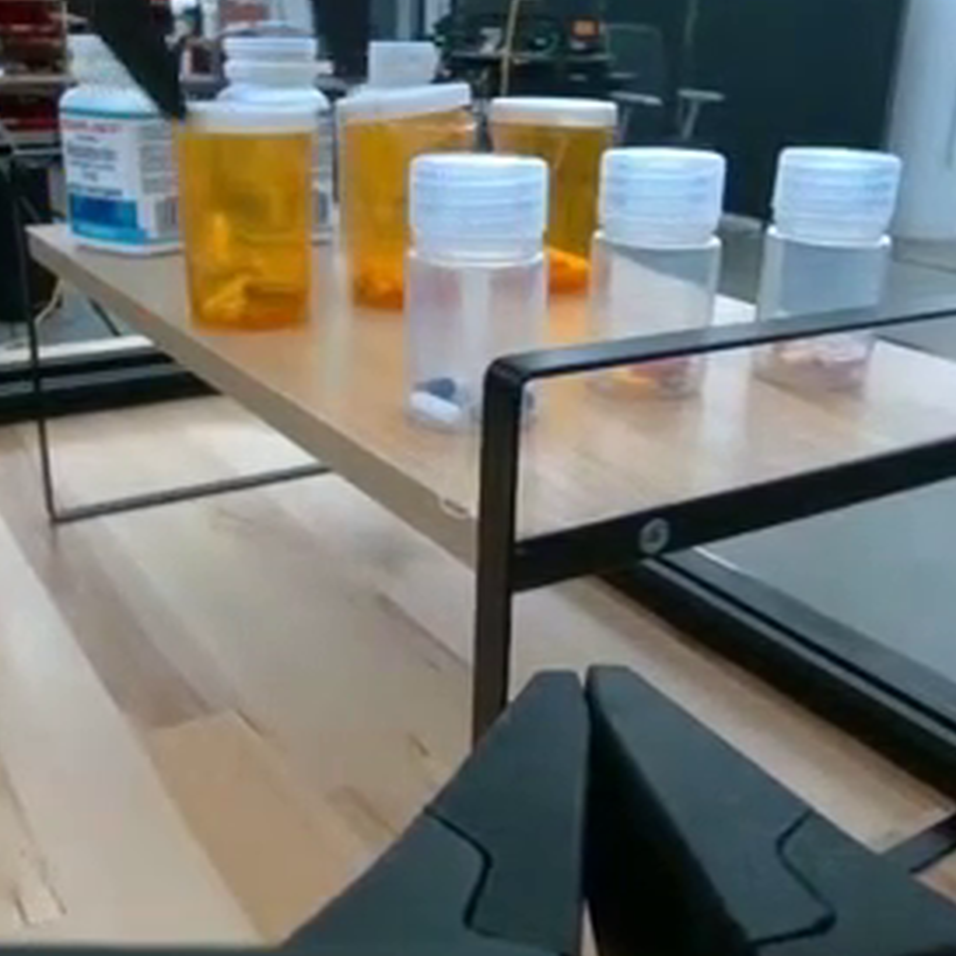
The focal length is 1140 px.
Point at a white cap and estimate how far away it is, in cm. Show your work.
Location: (656, 183)
Edge pixels: (600, 197), (723, 197)
Apparent size = 723 - 600 = 123 px
Real size ≈ 3.2 cm
Distance from the camera = focal length · real size / apparent size = 1140 · 3.2 / 123 = 29.7 cm
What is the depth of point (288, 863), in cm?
34.6
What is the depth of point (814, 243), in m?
0.309
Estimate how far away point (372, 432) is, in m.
0.272
